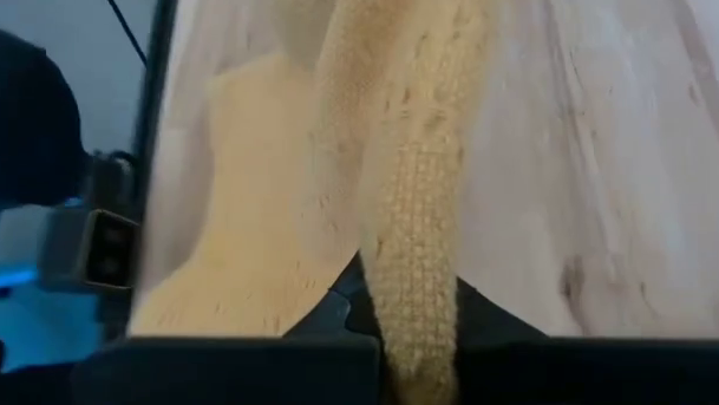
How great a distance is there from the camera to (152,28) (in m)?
0.31

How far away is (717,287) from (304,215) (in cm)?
25.4

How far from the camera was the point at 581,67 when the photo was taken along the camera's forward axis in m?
0.28

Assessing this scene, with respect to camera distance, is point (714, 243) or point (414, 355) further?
point (714, 243)

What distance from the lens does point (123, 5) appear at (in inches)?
12.50

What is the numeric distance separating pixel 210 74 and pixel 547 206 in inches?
10.39

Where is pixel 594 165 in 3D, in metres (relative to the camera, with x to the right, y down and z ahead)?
(0.160, -0.025, 0.260)

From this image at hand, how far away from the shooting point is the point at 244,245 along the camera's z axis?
0.21 meters

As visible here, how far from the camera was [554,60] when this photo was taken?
28.5cm

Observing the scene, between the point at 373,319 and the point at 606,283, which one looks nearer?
the point at 373,319

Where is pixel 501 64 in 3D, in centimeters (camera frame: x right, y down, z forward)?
(10.6, -10.3, 28.6)

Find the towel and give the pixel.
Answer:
(411, 269)

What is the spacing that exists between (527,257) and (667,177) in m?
0.11

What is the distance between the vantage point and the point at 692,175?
25.6 cm

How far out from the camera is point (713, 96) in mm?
273

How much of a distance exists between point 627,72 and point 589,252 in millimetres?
142

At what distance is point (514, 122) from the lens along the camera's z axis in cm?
27.1
